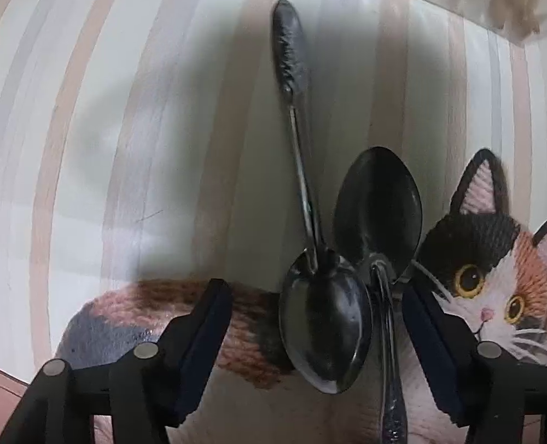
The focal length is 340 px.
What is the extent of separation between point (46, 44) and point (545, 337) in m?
0.351

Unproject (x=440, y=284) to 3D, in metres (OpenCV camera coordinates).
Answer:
(0.078, 0.031, 0.143)

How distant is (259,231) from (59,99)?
125 mm

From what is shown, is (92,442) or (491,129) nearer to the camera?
(92,442)

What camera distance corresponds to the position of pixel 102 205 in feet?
0.469

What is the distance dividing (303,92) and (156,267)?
0.330 ft

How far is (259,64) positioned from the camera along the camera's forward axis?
0.143 meters

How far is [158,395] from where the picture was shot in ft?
0.239

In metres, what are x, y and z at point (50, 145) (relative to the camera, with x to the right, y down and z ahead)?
(-0.116, -0.036, 0.141)

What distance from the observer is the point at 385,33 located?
144 millimetres

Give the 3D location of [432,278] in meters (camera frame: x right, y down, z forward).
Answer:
(0.074, 0.028, 0.144)

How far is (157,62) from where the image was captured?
0.142 metres

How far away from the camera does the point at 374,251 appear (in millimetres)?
132

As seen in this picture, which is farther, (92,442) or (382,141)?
(382,141)

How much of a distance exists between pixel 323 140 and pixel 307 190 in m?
0.025

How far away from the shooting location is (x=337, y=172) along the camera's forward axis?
14.5 cm

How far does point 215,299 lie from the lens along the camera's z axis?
0.350ft

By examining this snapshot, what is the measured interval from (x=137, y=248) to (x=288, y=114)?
0.296 feet

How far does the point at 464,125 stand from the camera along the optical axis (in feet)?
0.484

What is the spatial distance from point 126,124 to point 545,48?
0.262m

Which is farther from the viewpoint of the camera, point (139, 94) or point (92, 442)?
point (139, 94)
